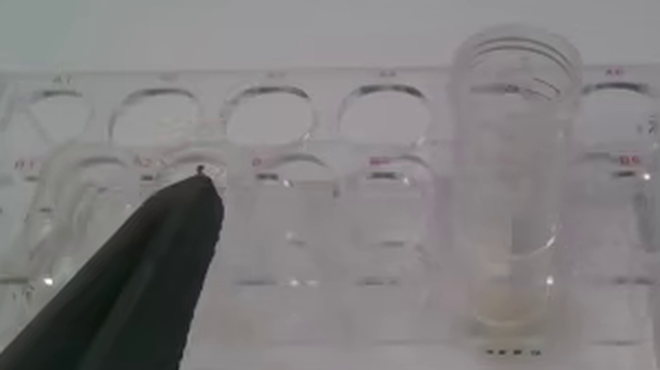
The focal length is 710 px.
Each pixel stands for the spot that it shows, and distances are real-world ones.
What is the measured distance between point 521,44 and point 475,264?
70 mm

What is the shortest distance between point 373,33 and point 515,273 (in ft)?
0.581

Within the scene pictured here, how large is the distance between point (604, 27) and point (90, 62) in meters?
0.243

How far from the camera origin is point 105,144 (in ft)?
0.769

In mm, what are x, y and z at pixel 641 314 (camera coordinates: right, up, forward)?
(111, -46, 236)

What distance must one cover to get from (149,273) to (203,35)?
27.4 centimetres

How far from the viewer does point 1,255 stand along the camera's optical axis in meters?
0.215

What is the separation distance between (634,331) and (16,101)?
0.222 metres

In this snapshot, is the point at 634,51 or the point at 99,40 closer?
the point at 634,51

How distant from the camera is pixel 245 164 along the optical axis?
0.738 feet

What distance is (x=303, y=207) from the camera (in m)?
0.228

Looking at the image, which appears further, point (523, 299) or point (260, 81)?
point (260, 81)

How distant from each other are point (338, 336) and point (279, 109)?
82 mm

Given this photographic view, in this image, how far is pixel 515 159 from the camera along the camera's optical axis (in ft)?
0.585

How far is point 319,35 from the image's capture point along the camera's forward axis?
346mm

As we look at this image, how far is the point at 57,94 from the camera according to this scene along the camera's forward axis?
247 mm

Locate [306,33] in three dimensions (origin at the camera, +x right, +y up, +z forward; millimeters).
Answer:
(-10, 72, 348)

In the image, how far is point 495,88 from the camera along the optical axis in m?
0.168

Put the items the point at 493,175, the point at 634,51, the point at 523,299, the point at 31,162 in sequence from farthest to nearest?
the point at 634,51, the point at 31,162, the point at 523,299, the point at 493,175

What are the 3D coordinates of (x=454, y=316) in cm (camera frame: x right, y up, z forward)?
(4.3, -4.5, 23.8)

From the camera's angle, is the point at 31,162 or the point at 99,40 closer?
the point at 31,162

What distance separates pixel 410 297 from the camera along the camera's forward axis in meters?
0.240

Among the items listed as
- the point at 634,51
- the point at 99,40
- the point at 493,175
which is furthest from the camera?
the point at 99,40
